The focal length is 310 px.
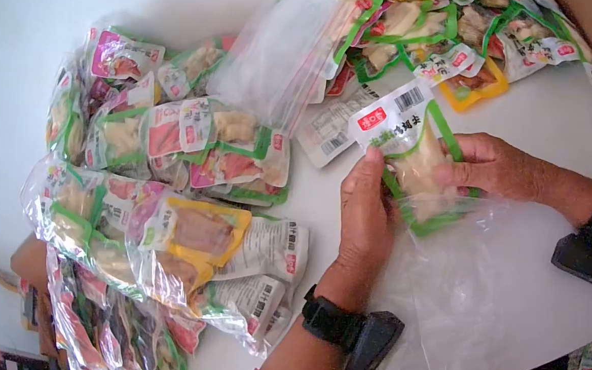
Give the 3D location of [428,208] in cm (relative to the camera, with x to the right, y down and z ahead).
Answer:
(12.4, 2.3, 27.5)

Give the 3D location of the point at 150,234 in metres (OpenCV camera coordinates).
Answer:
(-0.179, 0.059, 0.347)

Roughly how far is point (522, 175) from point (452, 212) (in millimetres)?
80

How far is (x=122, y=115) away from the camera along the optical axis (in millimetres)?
433

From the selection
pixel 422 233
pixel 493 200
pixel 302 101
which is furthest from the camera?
pixel 302 101

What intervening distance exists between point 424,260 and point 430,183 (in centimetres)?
7.4

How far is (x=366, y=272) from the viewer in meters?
0.276

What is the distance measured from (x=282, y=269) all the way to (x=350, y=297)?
0.292ft

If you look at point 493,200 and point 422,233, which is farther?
point 422,233

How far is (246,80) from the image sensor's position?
40.8 cm

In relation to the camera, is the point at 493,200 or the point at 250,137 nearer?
the point at 493,200

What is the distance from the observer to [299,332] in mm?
281

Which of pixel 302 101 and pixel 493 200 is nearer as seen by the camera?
pixel 493 200

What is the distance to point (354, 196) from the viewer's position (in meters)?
0.275

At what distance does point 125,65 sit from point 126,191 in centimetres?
22.5

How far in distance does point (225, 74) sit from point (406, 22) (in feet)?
0.853

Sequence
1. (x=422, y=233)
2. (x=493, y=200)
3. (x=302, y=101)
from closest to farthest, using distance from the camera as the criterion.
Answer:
(x=493, y=200) < (x=422, y=233) < (x=302, y=101)

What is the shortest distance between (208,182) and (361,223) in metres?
0.219

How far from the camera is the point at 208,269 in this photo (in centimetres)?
32.1

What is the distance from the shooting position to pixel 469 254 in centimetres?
26.5

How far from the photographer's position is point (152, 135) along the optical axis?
384 millimetres

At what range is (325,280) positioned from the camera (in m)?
0.287

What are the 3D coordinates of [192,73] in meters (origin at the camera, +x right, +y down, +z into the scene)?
(-0.175, -0.176, 0.467)
